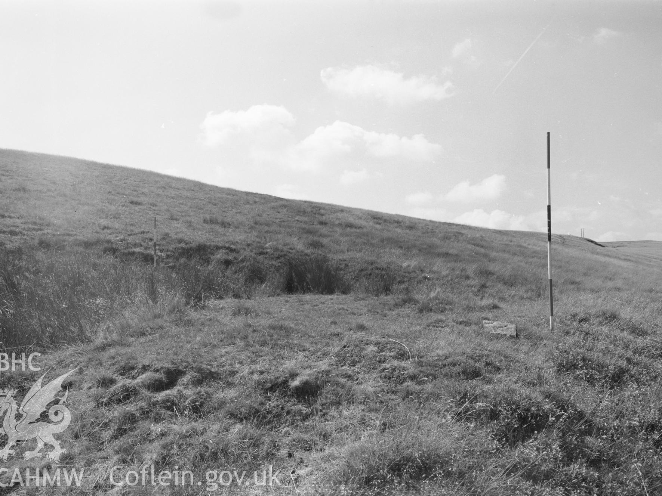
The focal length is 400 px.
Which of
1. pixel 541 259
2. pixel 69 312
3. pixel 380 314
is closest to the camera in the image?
pixel 69 312

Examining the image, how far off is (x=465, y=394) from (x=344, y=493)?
2.33 meters

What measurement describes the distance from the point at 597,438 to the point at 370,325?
378cm

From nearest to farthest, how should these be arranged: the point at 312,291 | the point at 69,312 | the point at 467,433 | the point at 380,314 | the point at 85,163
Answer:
1. the point at 467,433
2. the point at 69,312
3. the point at 380,314
4. the point at 312,291
5. the point at 85,163

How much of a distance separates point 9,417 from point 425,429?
481 centimetres

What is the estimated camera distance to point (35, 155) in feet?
95.0

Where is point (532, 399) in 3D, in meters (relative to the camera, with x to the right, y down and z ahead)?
(2.53, 1.92, 4.99)

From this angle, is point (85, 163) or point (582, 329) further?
point (85, 163)

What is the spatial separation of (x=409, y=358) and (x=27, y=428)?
4.85 meters

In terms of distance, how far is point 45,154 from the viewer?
31761mm

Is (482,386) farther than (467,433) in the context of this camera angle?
Yes

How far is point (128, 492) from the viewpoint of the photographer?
11.8 ft

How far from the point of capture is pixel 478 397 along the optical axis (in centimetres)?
495

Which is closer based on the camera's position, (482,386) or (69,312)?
(482,386)

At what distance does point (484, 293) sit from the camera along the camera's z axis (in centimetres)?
1232

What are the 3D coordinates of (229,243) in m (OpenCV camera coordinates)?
(-3.71, -0.15, 14.53)

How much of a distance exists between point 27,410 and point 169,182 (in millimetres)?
25021

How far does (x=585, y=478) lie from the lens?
4.08 m

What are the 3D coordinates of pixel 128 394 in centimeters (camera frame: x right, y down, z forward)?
(-248, 180, 486)

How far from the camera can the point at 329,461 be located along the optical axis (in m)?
3.86

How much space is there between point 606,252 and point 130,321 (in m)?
44.5

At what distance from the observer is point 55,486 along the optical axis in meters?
3.73

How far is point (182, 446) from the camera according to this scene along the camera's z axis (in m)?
4.01
